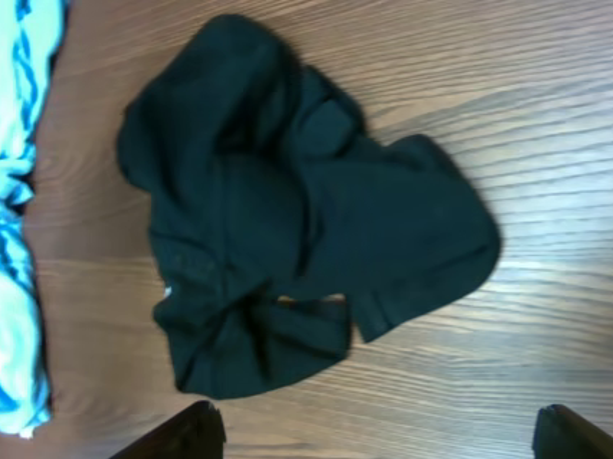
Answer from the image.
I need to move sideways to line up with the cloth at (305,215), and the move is 0.06 metres left.
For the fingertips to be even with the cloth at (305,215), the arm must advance 0.28 metres.
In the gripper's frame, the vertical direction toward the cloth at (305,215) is down.
